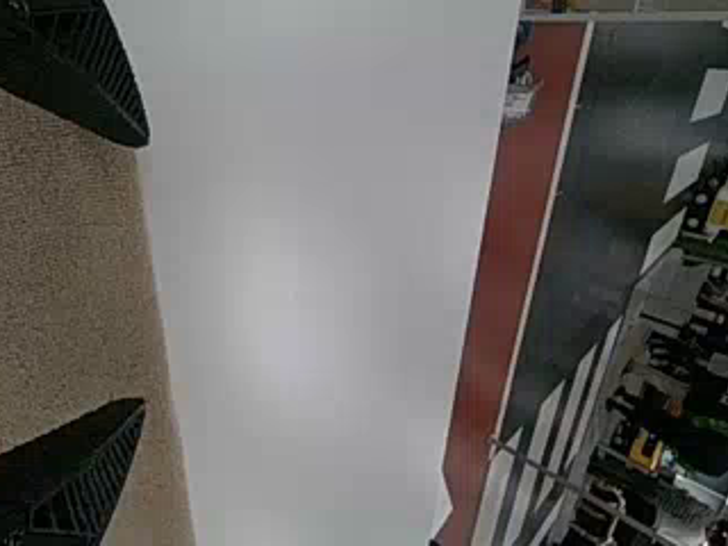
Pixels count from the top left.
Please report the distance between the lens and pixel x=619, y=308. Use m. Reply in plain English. It's 5.64 m away.
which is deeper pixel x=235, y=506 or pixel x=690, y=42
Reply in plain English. Pixel x=690, y=42 is further away.
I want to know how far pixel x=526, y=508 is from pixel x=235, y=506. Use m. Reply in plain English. Around 5.65 m.
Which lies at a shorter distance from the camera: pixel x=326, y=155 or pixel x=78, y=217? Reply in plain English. Pixel x=78, y=217 is closer to the camera.
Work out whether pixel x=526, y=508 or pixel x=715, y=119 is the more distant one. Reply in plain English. Pixel x=715, y=119 is farther.
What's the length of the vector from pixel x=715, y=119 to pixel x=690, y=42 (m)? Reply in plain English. About 2.72 m, straight-line.
